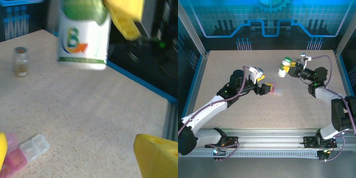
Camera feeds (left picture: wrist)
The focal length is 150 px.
Along its longest axis, the small amber container located at x=20, y=62 measures 0.100 meters.
Looking at the white container located at x=82, y=38 and the small amber container located at x=20, y=62, the camera sits closer to the white container.
The white container located at x=82, y=38 and the small amber container located at x=20, y=62 are 0.372 meters apart.
The width of the small amber container located at x=20, y=62 is 0.046 meters.
